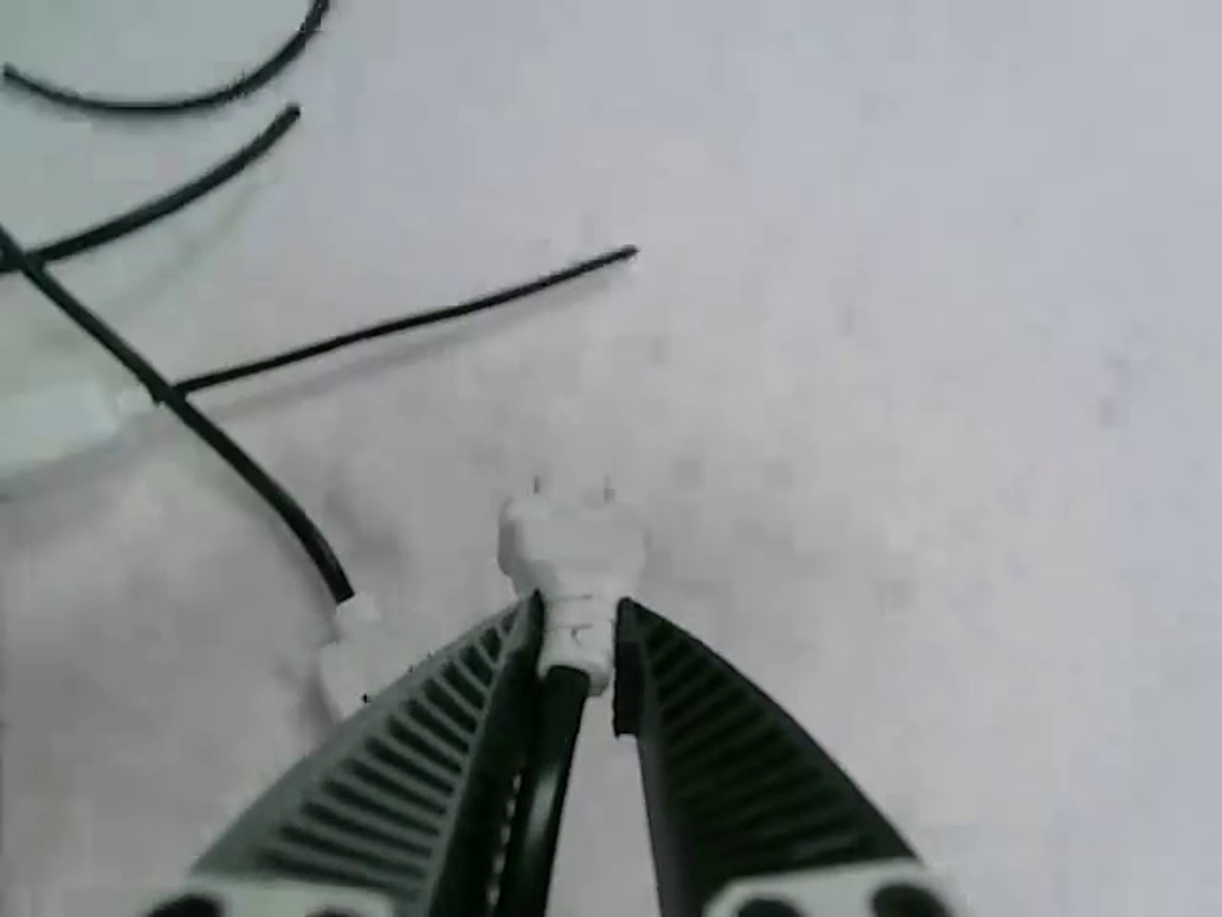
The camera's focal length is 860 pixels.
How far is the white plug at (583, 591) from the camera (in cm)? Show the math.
Physical size ~ 1.8 cm
Opposite edges: (518, 591), (634, 591)
Size in pixels = 634 - 518 = 116 px
Depth = focal length * physical size / size in pixels = 860 * 1.8 / 116 = 13.3 cm
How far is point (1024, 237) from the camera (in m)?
0.252
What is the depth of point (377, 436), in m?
0.224
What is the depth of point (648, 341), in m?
0.236
